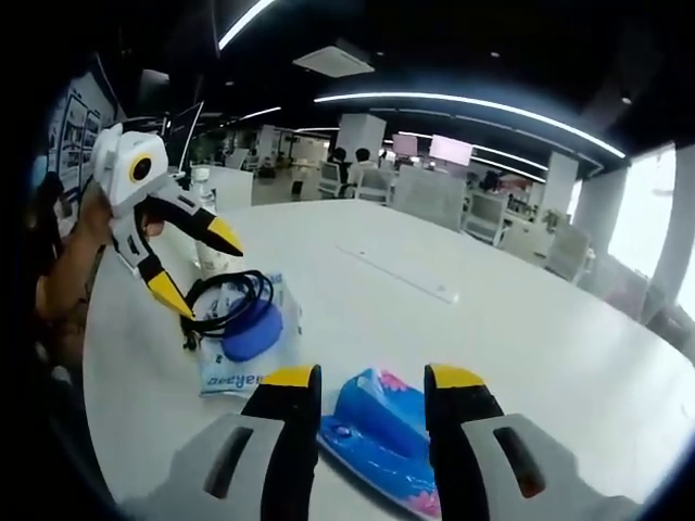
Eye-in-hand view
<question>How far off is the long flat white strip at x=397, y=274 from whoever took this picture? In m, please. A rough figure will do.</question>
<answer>It's about 0.48m away.</answer>
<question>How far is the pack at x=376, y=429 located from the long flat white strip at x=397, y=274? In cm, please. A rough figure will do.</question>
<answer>Roughly 36cm in a straight line.</answer>
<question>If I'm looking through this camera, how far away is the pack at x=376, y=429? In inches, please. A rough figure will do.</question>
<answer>Around 5in.</answer>
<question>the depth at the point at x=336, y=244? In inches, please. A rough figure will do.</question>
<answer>Looks like 22in.</answer>
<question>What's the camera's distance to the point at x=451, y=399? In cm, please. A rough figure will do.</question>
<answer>Roughly 7cm from the viewpoint.</answer>
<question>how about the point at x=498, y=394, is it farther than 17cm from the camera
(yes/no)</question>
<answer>yes</answer>
